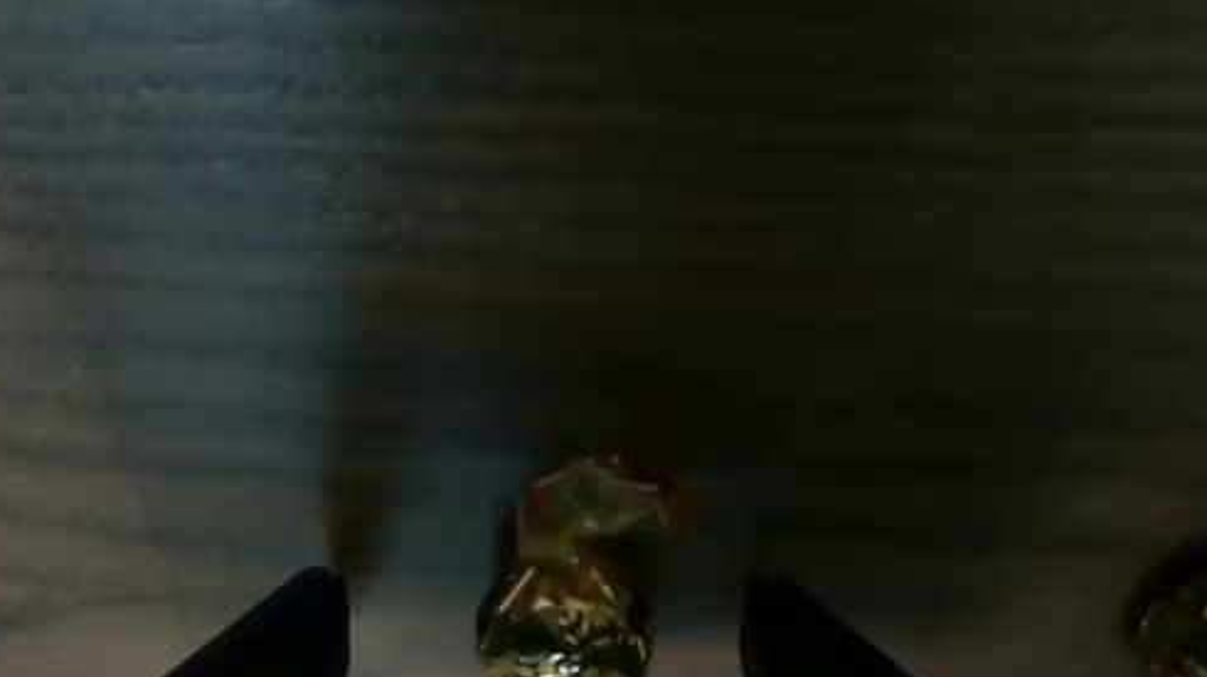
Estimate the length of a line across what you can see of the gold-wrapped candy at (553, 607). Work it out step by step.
Real span ~ 1.8 cm
Edge pixels: (491, 599), (647, 619)
Span in the image = sqrt((647 - 491)**2 + (619 - 599)**2) = 157 px
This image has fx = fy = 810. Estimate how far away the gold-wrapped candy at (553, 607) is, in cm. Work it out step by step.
Depth = focal length * real span / span in the image = 810 * 1.8 / 157 = 9.3 cm
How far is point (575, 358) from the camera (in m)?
0.083
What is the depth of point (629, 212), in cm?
7.5
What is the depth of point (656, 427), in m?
0.087
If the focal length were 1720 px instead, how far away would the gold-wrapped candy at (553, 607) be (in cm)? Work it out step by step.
Depth = focal length * real span / span in the image = 1720 * 1.8 / 157 = 19.7 cm
